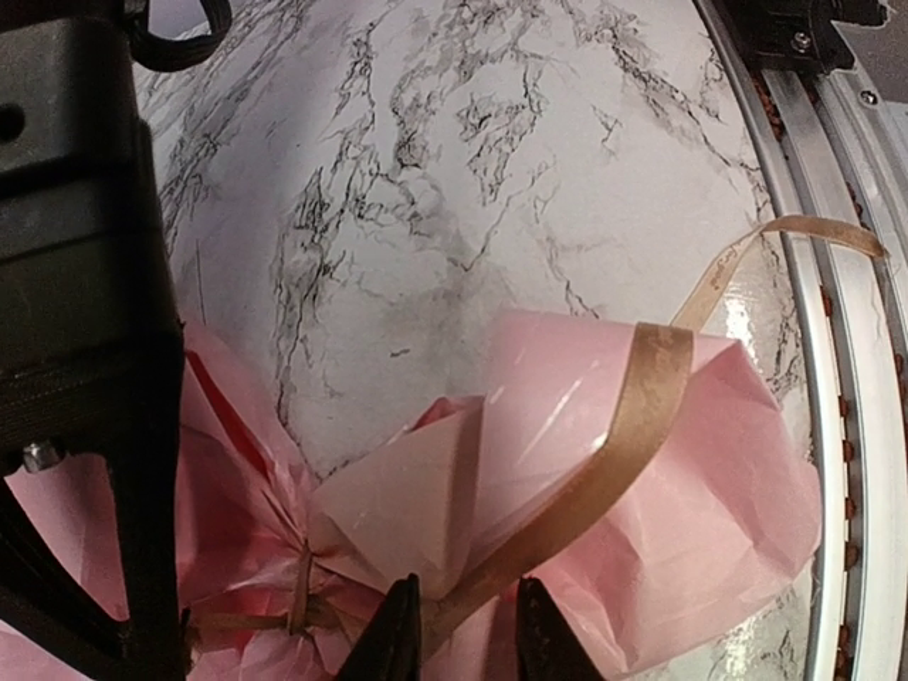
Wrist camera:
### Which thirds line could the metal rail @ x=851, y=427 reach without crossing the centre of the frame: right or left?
Right.

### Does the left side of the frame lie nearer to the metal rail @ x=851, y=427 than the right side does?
No.

